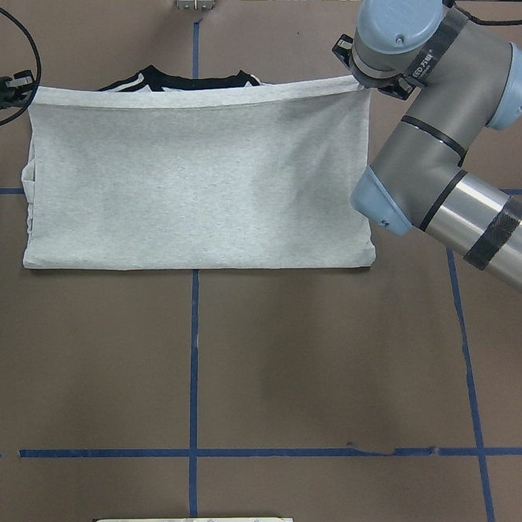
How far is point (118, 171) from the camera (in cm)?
89.9
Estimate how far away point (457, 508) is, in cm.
73.7
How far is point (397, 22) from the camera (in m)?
0.534
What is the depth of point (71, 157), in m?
0.896
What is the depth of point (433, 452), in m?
0.760
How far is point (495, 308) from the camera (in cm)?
83.1
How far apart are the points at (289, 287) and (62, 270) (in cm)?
34.8
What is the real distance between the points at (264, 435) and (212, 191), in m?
0.382
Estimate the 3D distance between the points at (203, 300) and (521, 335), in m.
0.475
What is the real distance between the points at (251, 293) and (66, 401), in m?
0.310
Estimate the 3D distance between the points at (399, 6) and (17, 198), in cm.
62.6
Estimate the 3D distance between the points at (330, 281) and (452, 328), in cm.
19.0
